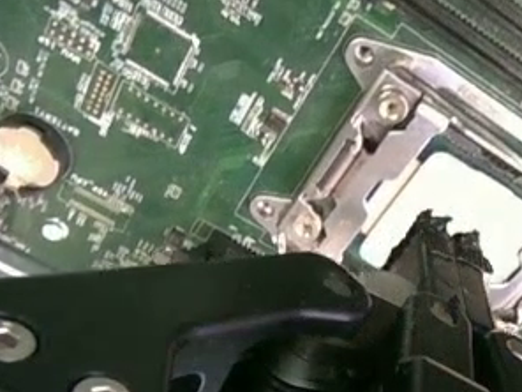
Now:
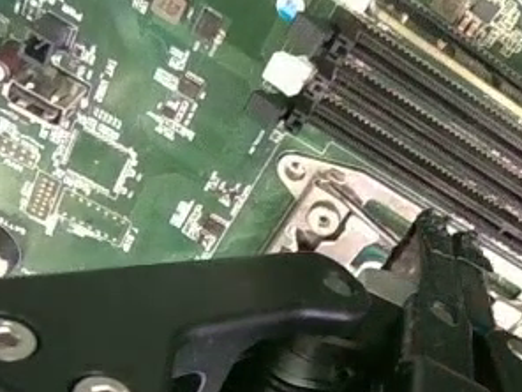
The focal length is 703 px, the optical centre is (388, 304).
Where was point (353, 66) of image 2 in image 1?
out of view
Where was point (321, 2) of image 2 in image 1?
out of view
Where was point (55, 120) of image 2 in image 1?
out of view
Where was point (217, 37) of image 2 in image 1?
out of view
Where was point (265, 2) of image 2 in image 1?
out of view
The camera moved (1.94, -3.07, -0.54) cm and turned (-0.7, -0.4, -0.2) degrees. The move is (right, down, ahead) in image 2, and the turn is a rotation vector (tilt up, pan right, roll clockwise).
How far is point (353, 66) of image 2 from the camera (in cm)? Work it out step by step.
Match in image 1: out of view, so can't triangulate
Depth: about 16.5 cm
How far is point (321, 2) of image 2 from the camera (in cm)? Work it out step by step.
Match in image 1: out of view, so can't triangulate
Depth: about 15.1 cm
